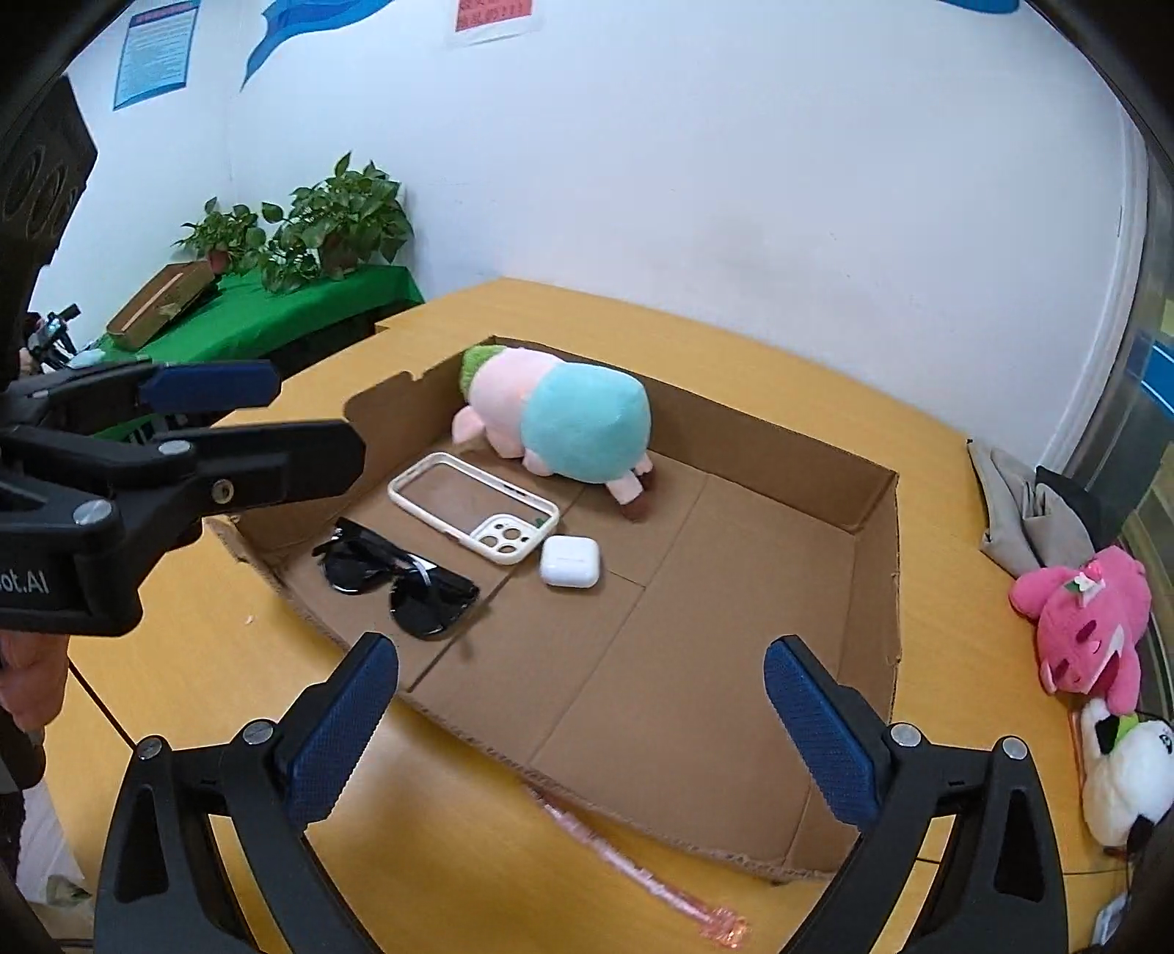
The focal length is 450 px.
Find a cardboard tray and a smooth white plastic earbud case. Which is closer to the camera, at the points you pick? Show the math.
Cardboard tray: pixel (621, 693), depth ≈ 27.2 cm
Smooth white plastic earbud case: pixel (569, 558), depth ≈ 32.8 cm
Comparison: 27.2 < 32.8
Closer to the camera: cardboard tray
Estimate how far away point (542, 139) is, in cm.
72.4
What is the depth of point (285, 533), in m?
0.315
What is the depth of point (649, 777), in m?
0.231
